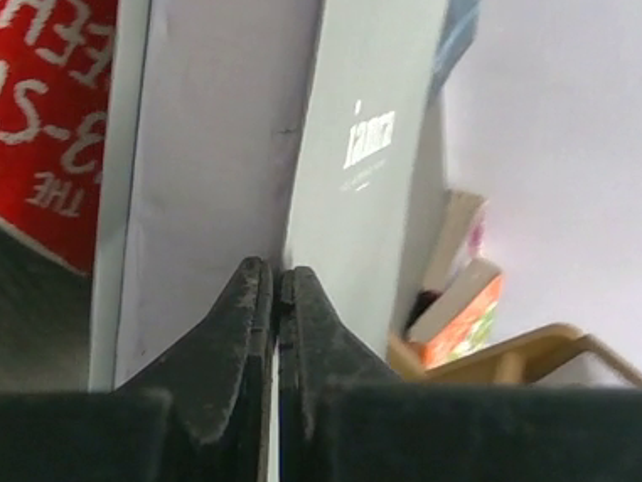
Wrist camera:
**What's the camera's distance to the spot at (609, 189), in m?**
0.725 m or so.

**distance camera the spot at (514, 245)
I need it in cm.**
86.5 cm, roughly.

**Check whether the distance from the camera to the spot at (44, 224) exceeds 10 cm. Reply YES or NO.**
YES.

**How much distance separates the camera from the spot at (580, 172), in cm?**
Approximately 72.3 cm.

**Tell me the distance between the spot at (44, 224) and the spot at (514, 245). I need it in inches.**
About 29.3 in apart.

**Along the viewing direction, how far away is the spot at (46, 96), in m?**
It's about 0.167 m away.

